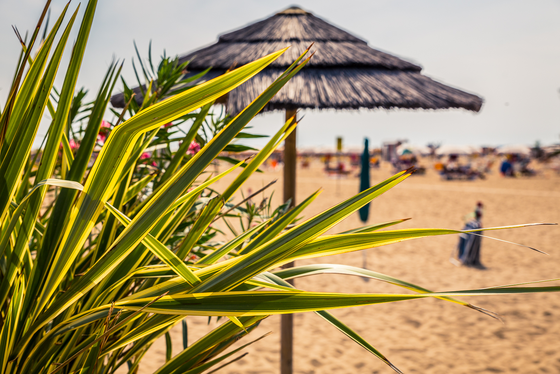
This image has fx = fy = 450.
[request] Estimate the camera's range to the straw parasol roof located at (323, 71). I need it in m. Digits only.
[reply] 3.00
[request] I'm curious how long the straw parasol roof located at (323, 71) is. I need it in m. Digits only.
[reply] 2.47
